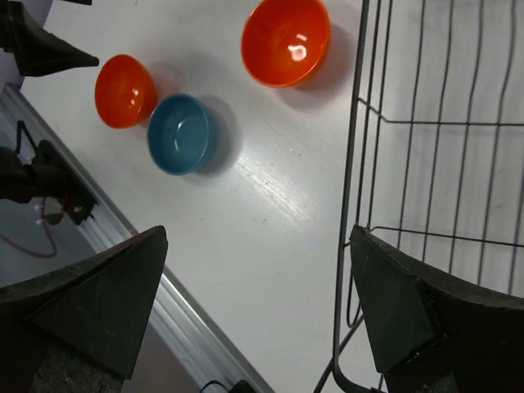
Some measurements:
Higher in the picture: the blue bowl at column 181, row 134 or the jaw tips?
the blue bowl at column 181, row 134
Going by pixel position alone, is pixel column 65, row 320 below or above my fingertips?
below
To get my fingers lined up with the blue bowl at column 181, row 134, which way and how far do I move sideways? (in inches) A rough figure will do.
5in to the left
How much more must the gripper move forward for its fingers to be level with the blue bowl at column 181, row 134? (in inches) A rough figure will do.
approximately 12in
